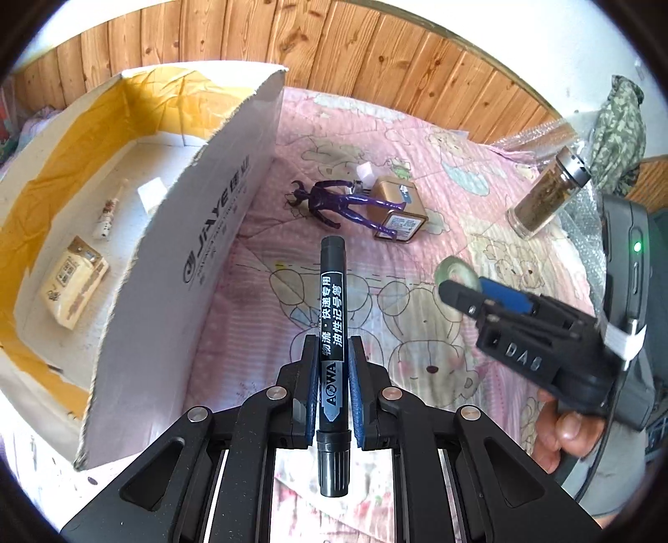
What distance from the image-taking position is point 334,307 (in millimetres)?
122

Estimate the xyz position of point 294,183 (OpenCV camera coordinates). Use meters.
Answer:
(-0.040, -0.104, 0.272)

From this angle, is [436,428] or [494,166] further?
[494,166]

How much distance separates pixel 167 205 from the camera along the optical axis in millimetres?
84

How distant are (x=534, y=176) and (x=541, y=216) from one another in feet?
1.145

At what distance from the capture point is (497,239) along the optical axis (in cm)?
32.6

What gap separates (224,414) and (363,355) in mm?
60

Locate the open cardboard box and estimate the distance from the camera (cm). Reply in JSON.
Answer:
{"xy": [201, 234], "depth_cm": 12.9}

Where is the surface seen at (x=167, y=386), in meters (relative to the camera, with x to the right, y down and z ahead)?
(-0.091, 0.061, 0.114)

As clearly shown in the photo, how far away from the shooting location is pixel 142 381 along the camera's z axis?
8.3 cm

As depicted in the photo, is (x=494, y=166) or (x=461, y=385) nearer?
(x=461, y=385)

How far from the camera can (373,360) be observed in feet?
0.653

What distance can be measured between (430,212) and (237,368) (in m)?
0.284

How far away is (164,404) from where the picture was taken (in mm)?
110

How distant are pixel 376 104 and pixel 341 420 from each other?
0.562m

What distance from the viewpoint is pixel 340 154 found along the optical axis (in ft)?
1.045

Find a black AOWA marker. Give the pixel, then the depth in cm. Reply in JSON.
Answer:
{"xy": [332, 318], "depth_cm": 12.0}

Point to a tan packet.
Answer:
(73,288)

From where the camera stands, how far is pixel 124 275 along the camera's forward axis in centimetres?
6.5

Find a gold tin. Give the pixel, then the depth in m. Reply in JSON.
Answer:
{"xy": [399, 213], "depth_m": 0.229}

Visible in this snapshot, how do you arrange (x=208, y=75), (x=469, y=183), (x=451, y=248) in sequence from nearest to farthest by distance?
(x=208, y=75)
(x=451, y=248)
(x=469, y=183)

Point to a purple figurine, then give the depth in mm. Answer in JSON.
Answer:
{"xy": [342, 203], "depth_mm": 240}
